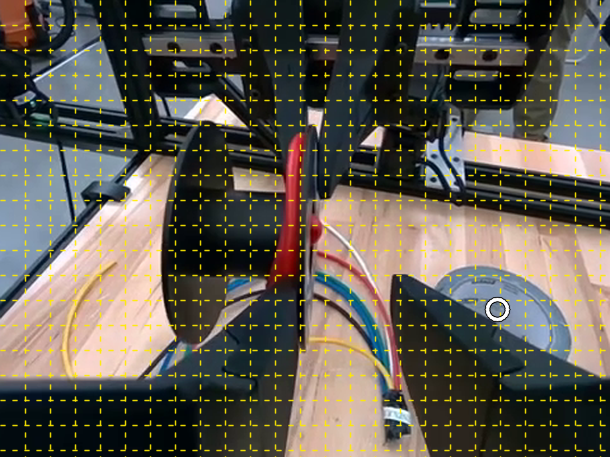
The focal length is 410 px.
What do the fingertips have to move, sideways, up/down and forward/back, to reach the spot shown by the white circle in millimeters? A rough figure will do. right 160; down 142; forward 219
